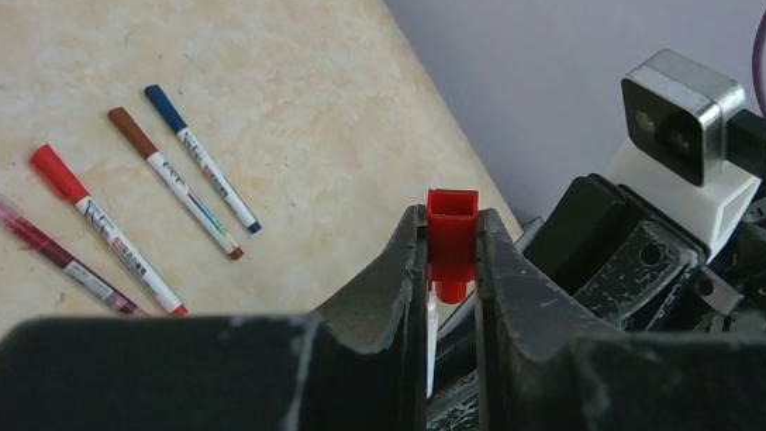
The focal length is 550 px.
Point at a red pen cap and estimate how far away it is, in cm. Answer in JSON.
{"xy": [59, 173], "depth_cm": 34.4}
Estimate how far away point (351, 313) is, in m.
0.080
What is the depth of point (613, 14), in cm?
72.1
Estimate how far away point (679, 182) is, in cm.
21.7
